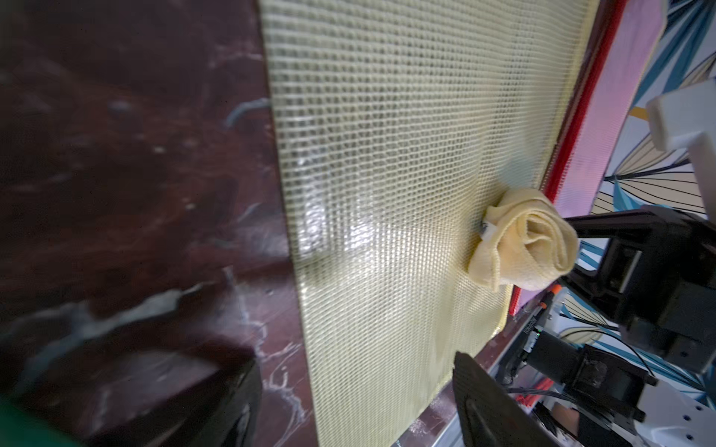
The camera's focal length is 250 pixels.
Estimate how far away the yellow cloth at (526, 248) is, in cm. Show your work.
Real size ≈ 6.1 cm
Edge pixels: (515, 285), (543, 195)
Size in pixels = √((543 − 515)² + (285 − 195)²) = 94 px
Depth = focal length × real size / size in pixels = 250 × 6.1 / 94 = 16.2 cm
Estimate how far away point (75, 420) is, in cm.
6.5
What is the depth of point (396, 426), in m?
0.20
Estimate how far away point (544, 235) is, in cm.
16.2
